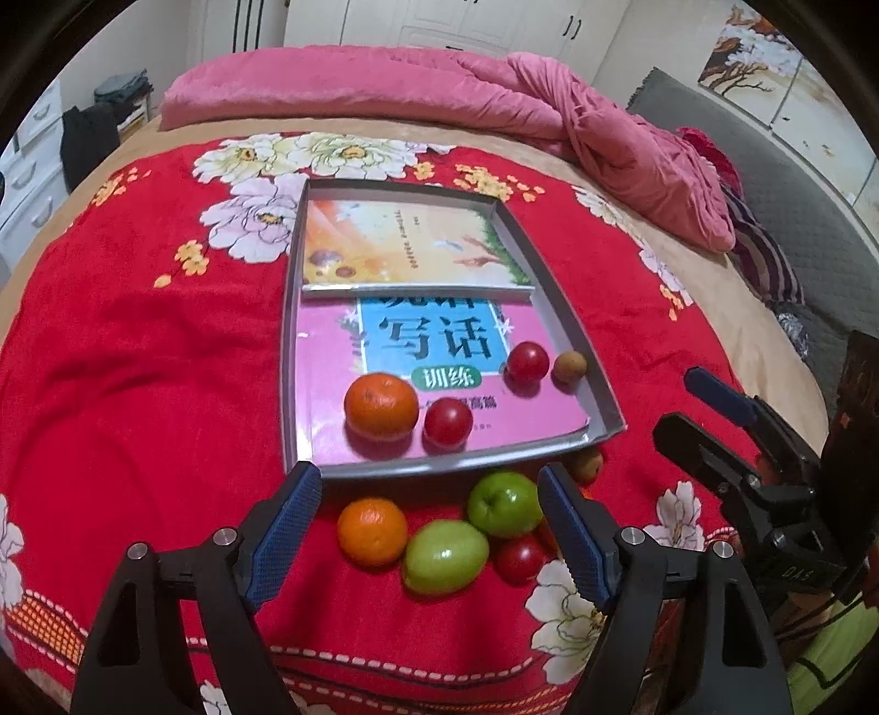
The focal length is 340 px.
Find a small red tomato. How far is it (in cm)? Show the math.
Position in the image: (446, 418)
Edge pixels: (440, 447), (456, 398)
Size in the image = sqrt((456 - 440)^2 + (447 - 398)^2) = 52 px
Actual size ≈ 3.0 cm
Distance = focal length * actual size / size in the image = 340 * 3.0 / 52 = 19.6 cm
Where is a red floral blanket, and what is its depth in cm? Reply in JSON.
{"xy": [142, 411], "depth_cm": 16.7}
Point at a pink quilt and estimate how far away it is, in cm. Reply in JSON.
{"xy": [526, 98], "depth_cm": 57.6}
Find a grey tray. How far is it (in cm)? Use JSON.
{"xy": [566, 331], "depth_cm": 27.8}
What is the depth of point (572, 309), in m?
0.272
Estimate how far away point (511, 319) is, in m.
0.288
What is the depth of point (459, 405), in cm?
19.9
